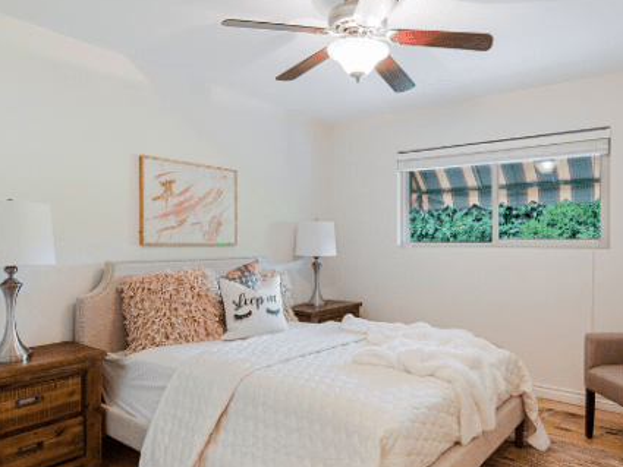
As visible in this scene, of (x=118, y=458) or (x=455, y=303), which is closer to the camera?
(x=118, y=458)

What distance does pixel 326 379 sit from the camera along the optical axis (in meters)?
2.02

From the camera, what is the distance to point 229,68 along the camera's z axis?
337cm

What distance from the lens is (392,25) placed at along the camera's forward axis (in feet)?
8.52

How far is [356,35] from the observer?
7.26 ft

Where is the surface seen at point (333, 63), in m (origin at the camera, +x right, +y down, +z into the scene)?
(0.16, -1.13, 3.18)

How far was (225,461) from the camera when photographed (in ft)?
6.63

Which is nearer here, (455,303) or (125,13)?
(125,13)

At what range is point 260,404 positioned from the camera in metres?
2.00

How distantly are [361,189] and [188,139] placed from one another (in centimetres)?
169

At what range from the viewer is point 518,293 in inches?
140

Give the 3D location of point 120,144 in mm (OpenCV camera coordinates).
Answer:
(-1217, -577, 3265)

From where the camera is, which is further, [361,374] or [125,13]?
[125,13]

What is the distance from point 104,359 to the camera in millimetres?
2820

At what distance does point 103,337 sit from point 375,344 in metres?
1.63

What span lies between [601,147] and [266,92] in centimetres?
257

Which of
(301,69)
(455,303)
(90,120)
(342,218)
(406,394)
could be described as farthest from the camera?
(342,218)

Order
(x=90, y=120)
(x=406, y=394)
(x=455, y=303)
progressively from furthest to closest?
(x=455, y=303) → (x=90, y=120) → (x=406, y=394)

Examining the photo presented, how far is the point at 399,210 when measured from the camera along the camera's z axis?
433cm

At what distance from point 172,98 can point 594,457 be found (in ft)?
11.6

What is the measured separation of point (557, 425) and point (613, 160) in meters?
1.88

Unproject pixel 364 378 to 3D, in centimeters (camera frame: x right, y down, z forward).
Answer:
(24, 63, 205)

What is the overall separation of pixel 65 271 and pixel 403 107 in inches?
113
